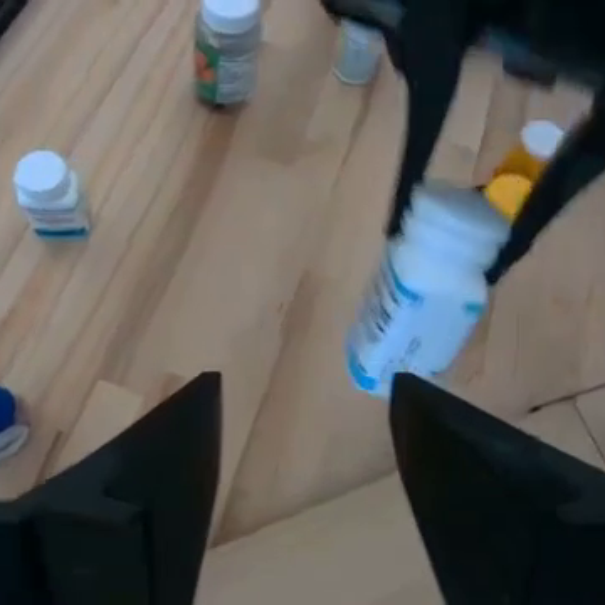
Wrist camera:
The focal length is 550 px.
Suppose we store range-from-camera for the white bottle located at column 426, row 296 and the white cap located at column 42, row 170. Which gets the maximum of the two ranges, the white bottle located at column 426, row 296 or the white cap located at column 42, row 170? the white cap
Is the white bottle located at column 426, row 296 lost if only the right half of the frame is kept? no
If a level laser beam moves downward across the image from its top, which of the white bottle located at column 426, row 296 or the white cap located at column 42, row 170 does it cross first? the white cap
If you covered the half of the photo that does show the white bottle located at column 426, row 296, which half would stay visible, right or left? left
If the true camera distance of the white cap located at column 42, row 170 were mistakenly recorded as the distance of the white bottle located at column 426, row 296, would the recorded value for the white bottle located at column 426, row 296 be too high or too low? too high
